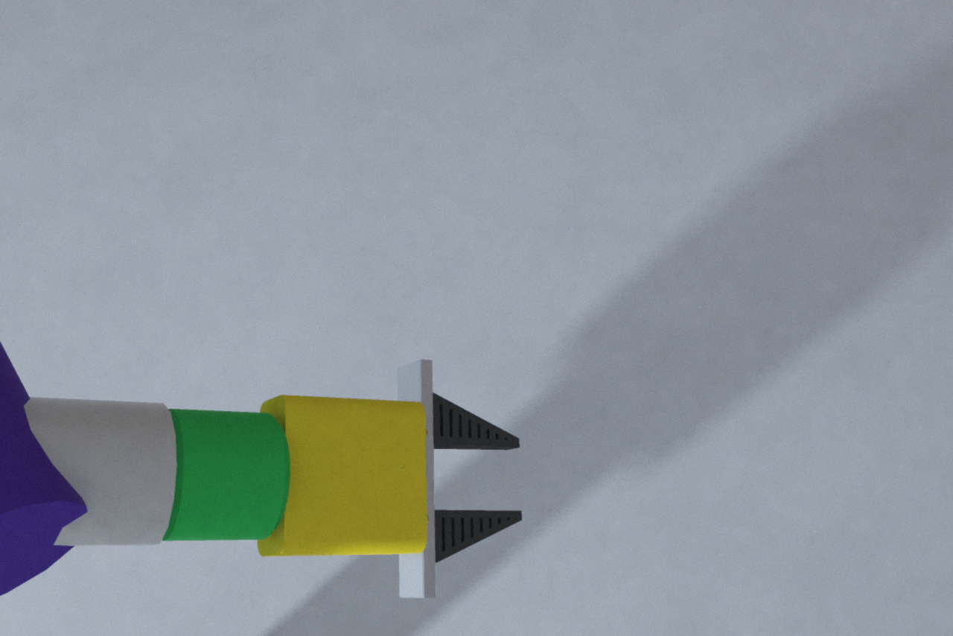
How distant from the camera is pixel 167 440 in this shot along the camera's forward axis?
1.325 ft

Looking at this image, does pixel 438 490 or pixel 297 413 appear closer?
pixel 297 413

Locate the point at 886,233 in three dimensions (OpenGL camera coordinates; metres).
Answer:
(0.294, 0.061, -0.831)

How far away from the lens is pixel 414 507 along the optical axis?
45.4 cm

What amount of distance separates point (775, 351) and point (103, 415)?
0.51 meters

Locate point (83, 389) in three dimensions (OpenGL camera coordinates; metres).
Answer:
(-0.262, -0.047, -0.772)

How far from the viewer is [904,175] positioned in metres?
0.85

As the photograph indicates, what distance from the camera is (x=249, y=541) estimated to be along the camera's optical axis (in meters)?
0.73

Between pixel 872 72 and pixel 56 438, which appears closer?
pixel 56 438

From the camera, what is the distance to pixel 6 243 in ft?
2.67

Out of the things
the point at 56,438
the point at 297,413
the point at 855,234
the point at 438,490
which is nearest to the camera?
the point at 56,438

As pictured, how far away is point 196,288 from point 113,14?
0.25 meters

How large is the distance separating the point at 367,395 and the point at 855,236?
1.197 ft

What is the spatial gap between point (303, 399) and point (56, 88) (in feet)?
1.76

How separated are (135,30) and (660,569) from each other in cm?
56.1

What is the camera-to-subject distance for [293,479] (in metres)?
0.43

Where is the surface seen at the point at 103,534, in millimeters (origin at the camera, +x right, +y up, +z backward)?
(-128, -74, -398)

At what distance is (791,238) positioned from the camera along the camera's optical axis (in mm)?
828

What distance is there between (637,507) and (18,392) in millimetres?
447

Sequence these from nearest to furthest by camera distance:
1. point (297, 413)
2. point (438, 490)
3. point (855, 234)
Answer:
1. point (297, 413)
2. point (438, 490)
3. point (855, 234)

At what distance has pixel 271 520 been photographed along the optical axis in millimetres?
424

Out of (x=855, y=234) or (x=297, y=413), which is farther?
(x=855, y=234)

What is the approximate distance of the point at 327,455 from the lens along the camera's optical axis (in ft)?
1.45
